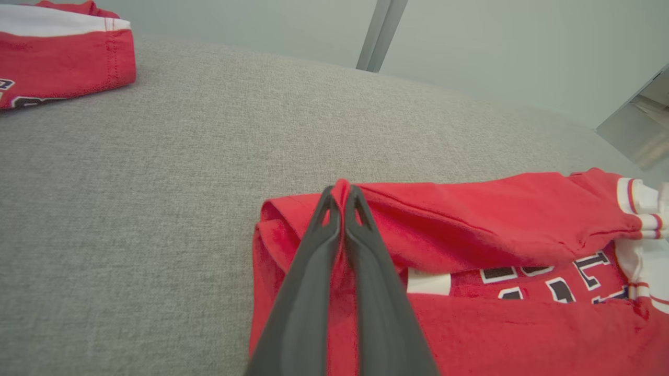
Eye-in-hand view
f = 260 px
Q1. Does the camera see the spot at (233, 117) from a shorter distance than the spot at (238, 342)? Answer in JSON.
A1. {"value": false}

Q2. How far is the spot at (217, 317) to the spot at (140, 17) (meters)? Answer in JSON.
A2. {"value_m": 0.605}

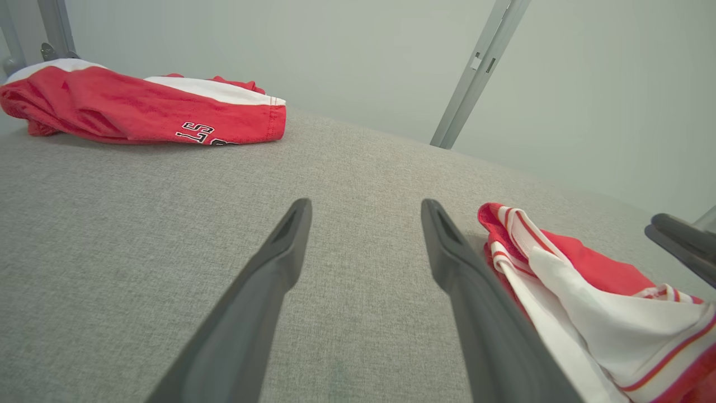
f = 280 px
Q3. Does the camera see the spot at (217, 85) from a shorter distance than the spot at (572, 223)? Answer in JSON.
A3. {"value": true}

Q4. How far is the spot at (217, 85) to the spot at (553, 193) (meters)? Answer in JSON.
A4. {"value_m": 0.492}

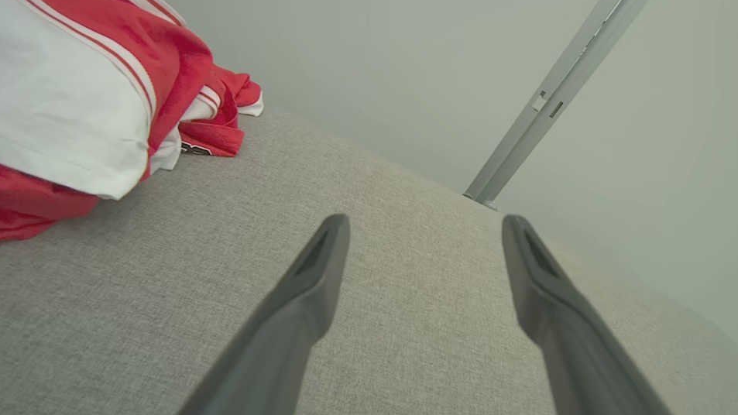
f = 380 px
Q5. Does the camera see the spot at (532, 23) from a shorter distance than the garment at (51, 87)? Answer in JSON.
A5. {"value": false}

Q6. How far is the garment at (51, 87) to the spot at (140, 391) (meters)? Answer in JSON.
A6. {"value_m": 0.156}

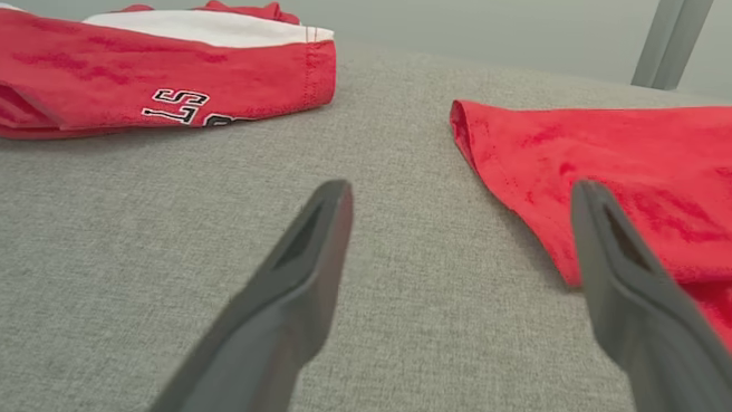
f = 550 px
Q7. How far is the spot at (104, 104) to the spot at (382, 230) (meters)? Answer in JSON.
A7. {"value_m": 0.156}

